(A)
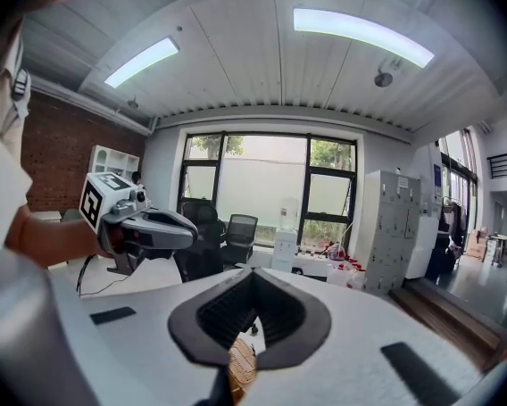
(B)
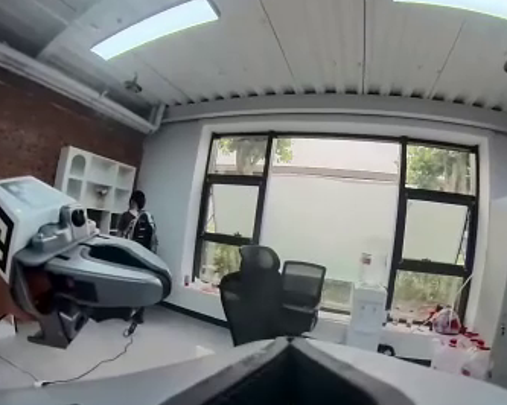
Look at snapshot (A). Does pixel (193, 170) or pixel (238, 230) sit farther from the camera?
Pixel (193, 170) is further away.

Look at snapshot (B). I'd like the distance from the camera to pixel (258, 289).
The depth is 4.2 feet.

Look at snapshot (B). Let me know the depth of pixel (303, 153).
Its depth is about 9.9 feet.

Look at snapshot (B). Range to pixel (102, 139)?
Roughly 10.2 feet from the viewpoint.

